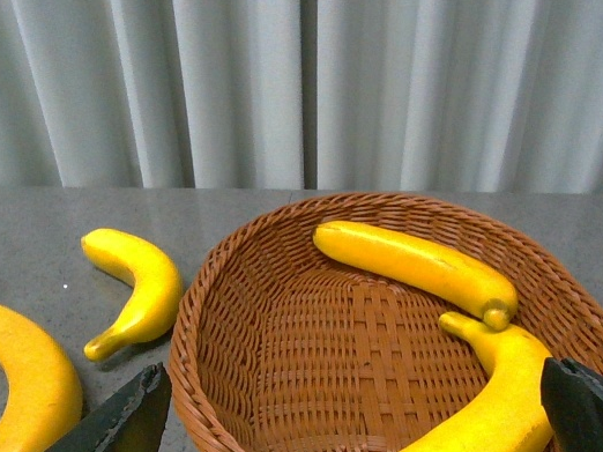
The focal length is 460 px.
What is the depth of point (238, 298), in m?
0.342
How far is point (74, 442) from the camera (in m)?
0.074
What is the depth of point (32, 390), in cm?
26.3
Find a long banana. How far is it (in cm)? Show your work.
Location: (436, 268)
Opposite edges: (410, 283), (428, 241)
Apparent size = √((428 - 410)² + (283 - 241)²) = 46 px
True size ≈ 3.8 cm
Depth = focal length · true size / apparent size = 460 · 3.8 / 46 = 38.0 cm
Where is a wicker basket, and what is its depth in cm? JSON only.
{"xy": [312, 364], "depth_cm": 31.9}
